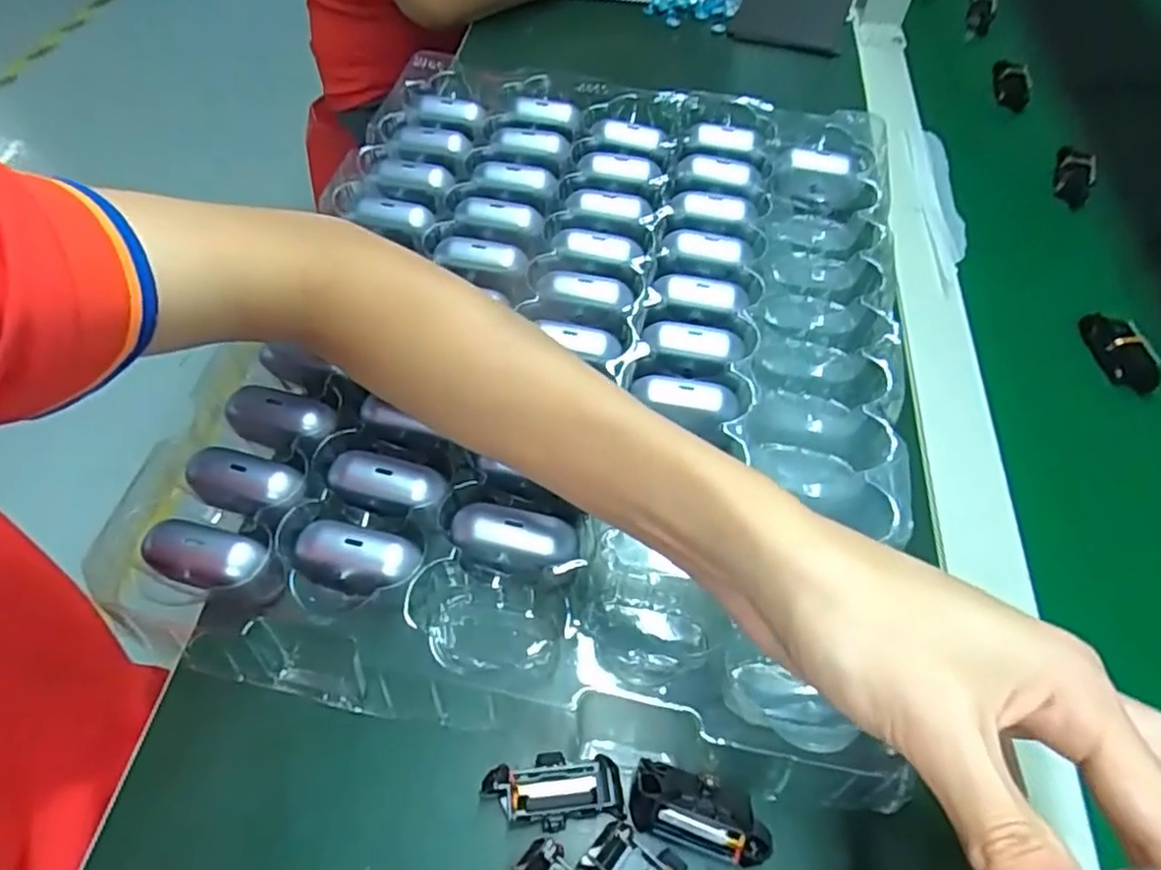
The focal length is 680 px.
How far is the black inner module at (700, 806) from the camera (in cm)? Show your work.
Edges: (630, 789), (772, 839)
Real size ≈ 5.9 cm
Size in pixels = √((772 - 630)² + (839 - 789)²) = 151 px
Distance = focal length × real size / size in pixels = 680 × 5.9 / 151 = 26.6 cm
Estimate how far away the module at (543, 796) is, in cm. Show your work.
Edges: (481, 795), (618, 767)
Real size ≈ 5.6 cm
Size in pixels = √((618 - 481)² + (795 - 767)²) = 140 px
Distance = focal length × real size / size in pixels = 680 × 5.6 / 140 = 27.2 cm
